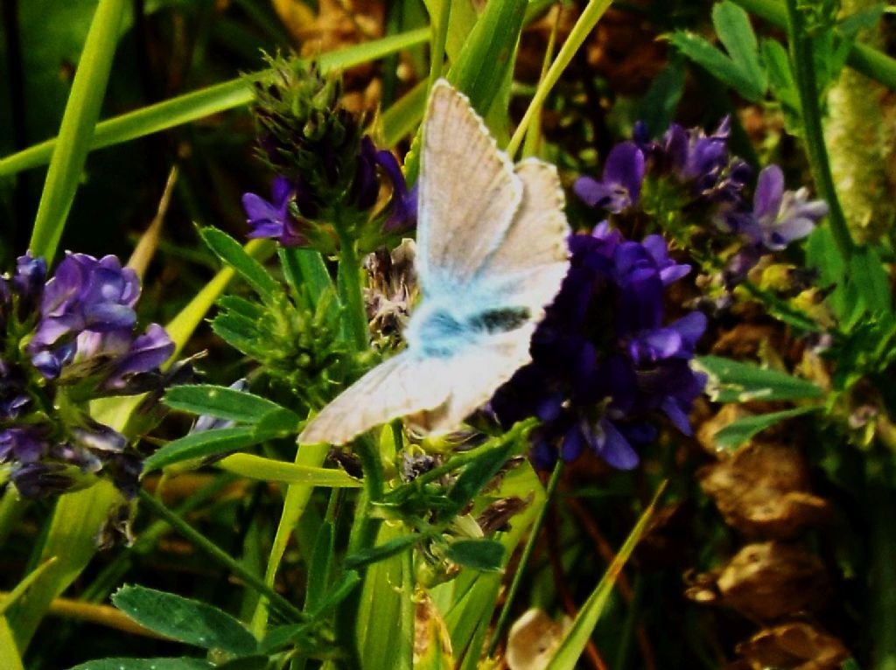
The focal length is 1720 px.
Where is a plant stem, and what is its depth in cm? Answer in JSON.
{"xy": [525, 556], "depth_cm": 14.5}
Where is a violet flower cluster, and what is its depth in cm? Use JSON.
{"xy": [703, 191], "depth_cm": 14.8}
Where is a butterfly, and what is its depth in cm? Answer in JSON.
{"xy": [462, 278], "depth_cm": 11.9}
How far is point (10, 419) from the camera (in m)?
0.12
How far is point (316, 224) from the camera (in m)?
0.12
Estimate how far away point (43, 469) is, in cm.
12.0
